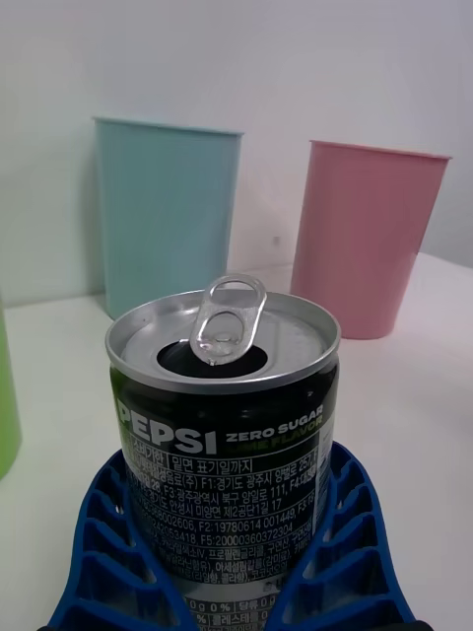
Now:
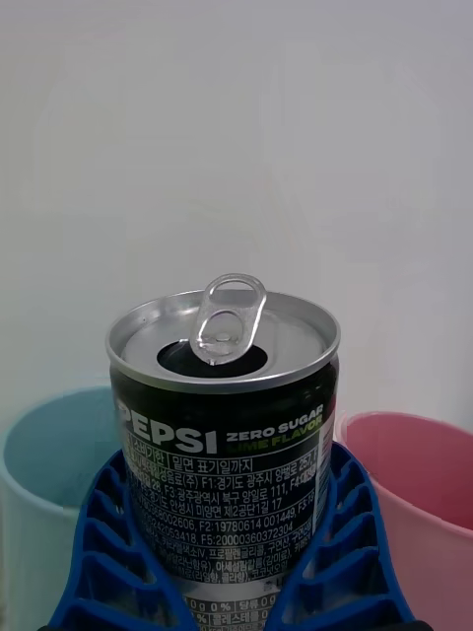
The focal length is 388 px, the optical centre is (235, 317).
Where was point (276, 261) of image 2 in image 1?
[260, 30]
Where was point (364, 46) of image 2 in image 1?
out of view
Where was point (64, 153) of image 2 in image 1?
out of view
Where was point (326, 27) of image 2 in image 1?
out of view
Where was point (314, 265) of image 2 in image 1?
[290, 39]
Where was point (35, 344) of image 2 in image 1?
[94, 74]
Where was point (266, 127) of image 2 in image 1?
out of view
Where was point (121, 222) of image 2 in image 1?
out of view
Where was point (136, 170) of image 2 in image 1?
out of view
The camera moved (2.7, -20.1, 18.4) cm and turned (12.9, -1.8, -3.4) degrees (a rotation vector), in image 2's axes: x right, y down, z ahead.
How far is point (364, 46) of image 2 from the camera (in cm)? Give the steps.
Same point in image 1: out of view, so can't triangulate
Depth ≈ 39.2 cm
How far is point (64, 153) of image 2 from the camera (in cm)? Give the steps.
Same point in image 1: out of view, so can't triangulate
Depth ≈ 27.9 cm
